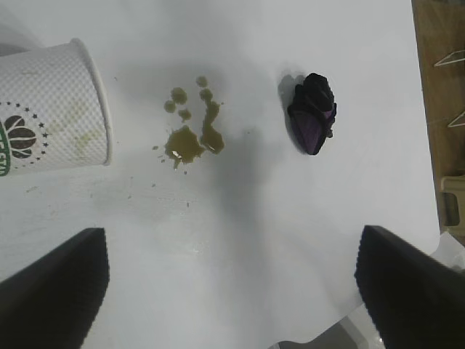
> Told to pick the object farther left in the photo, which should the robot choose: the cup or the stain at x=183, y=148?
the cup
> Does hugging the left side of the frame give more or less clearance from the cup than hugging the right side?
less
> Would a stick that only spans the distance from the camera to the cup be long enough to touch the stain from the camera?
no
> To make the cup as far from the camera as the stain, which way would the cup need to move, away from the camera or toward the camera?
away from the camera
